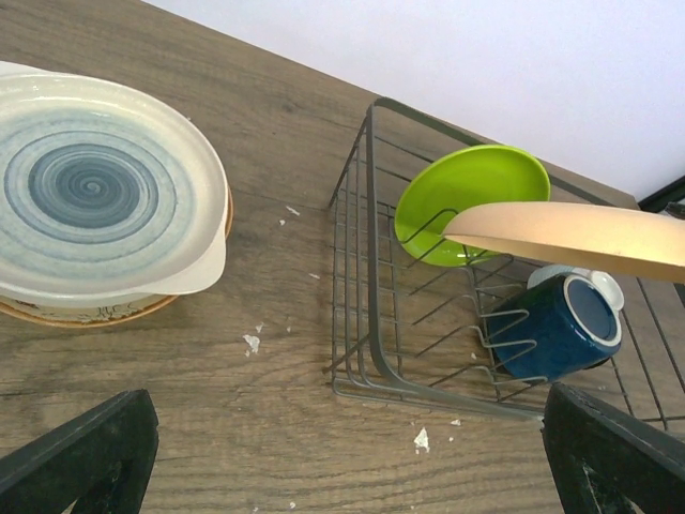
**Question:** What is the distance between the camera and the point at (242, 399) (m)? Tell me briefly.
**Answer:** The camera is separated from the point at (242, 399) by 0.298 m.

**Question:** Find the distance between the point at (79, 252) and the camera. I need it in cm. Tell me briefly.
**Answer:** The point at (79, 252) has a depth from the camera of 27.0 cm.

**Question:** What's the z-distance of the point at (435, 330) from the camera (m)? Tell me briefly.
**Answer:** From where the picture was taken, the point at (435, 330) is about 0.416 m away.

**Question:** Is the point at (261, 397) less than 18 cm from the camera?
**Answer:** no

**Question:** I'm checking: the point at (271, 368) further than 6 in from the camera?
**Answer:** yes

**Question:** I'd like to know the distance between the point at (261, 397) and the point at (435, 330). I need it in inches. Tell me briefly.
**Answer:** The estimated distance from the point at (435, 330) to the point at (261, 397) is 7.4 in.

